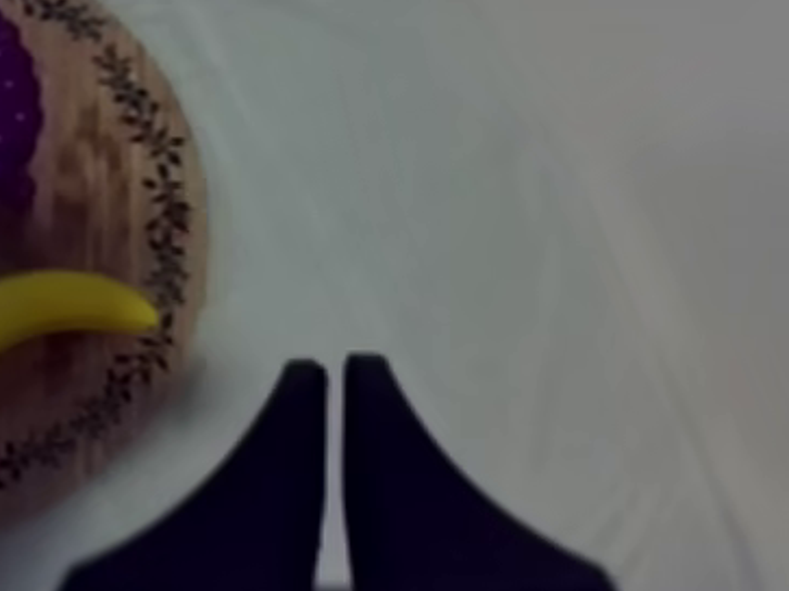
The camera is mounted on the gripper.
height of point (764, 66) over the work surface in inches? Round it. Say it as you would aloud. six inches
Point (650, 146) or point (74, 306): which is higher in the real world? point (650, 146)
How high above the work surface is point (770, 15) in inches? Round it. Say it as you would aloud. seven inches
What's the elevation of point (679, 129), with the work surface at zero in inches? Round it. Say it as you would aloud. three inches
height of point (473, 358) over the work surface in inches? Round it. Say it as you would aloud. zero inches
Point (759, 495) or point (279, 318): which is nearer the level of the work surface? point (279, 318)
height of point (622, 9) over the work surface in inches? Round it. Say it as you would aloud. three inches
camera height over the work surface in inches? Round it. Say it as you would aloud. seventeen inches
